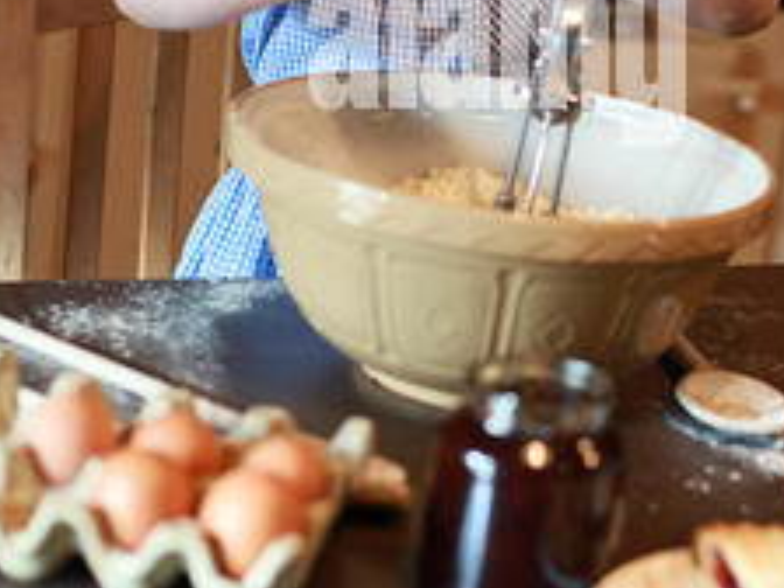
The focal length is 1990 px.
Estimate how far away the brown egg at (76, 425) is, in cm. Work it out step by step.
Endpoints: (30, 454), (107, 397)
Actual size ~ 4.0 cm
Apparent size = sqrt((107 - 30)**2 + (454 - 397)**2) = 96 px
Distance from the camera = focal length * actual size / apparent size = 1990 * 4.0 / 96 = 82.9 cm
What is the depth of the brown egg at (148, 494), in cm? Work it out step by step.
Endpoints: (97, 519), (182, 468)
Actual size ~ 4.0 cm
Apparent size = sqrt((182 - 97)**2 + (519 - 468)**2) = 99 px
Distance from the camera = focal length * actual size / apparent size = 1990 * 4.0 / 99 = 80.4 cm
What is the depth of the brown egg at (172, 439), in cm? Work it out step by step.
Endpoints: (140, 422), (224, 462)
Actual size ~ 3.9 cm
Apparent size = sqrt((224 - 140)**2 + (462 - 422)**2) = 93 px
Distance from the camera = focal length * actual size / apparent size = 1990 * 3.9 / 93 = 83.5 cm
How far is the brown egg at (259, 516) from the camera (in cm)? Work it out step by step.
Endpoints: (212, 549), (292, 490)
Actual size ~ 4.0 cm
Apparent size = sqrt((292 - 212)**2 + (549 - 490)**2) = 99 px
Distance from the camera = focal length * actual size / apparent size = 1990 * 4.0 / 99 = 80.4 cm
